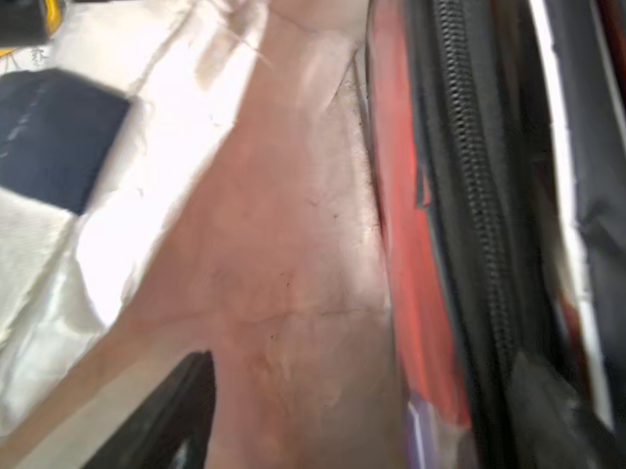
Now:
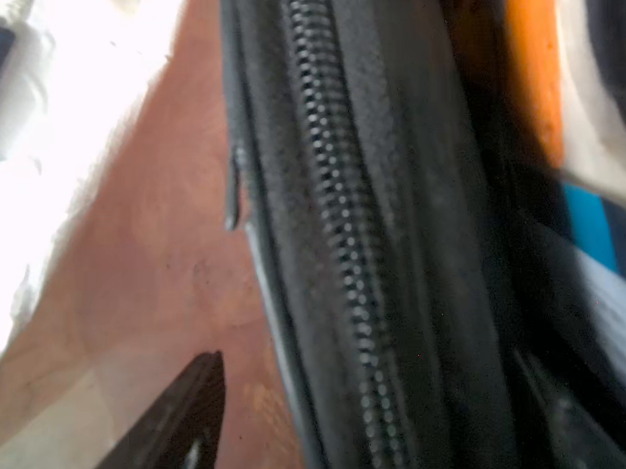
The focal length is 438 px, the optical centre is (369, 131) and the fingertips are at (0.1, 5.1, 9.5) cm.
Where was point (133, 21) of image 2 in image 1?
[208, 97]
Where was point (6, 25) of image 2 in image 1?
[126, 97]
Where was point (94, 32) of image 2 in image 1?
[183, 103]
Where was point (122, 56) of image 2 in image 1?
[200, 120]
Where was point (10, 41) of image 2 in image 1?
[127, 107]
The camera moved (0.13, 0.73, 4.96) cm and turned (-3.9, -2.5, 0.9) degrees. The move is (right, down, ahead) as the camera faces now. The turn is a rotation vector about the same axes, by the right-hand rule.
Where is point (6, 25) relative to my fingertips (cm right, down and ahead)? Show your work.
Match in image 1: (126, 97)
Lens distortion: small
With the camera's turn undone = (126, 97) rotated by (3.9, 2.5, -0.9) degrees = (148, 72)
Shift in x = 148 - 6 = 142 px
Pixels from centre = 148 - 369 = -221 px
Depth = (focal length * move right - pixels from centre * move ahead) / shift = (438 * 0.13 - (-221) * 4.96) / 142 = (56.94 - (-1096.16)) / 142 = 1153.1 / 142 = 8.1 cm
Right of the camera ≈ -6.7 cm
Down from the camera ≈ -1.8 cm
Offset = (right, down, depth) - fingertips = (-6.7, -1.8, 8.1) - (0.1, 5.1, 9.5) = (-6.8, -6.9, -1.4) cm
Between the fingers? no
